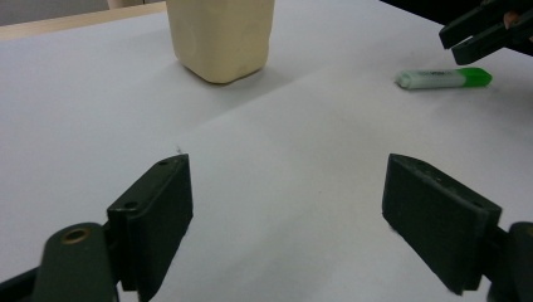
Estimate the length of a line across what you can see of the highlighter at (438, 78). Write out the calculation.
Physical size: about 11.8 cm
Edge pixels: (395, 80), (490, 76)
Size in pixels = sqrt((490 - 395)^2 + (80 - 76)^2) = 95 px
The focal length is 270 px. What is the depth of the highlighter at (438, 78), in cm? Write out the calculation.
Distance from the camera = focal length * physical size / size in pixels = 270 * 11.8 / 95 = 33.5 cm
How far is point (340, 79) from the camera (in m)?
0.317
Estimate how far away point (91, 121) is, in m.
0.230
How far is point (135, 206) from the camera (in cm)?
6.6
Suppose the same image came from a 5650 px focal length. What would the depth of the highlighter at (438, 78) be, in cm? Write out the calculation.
Distance from the camera = focal length * physical size / size in pixels = 5650 * 11.8 / 95 = 701.8 cm
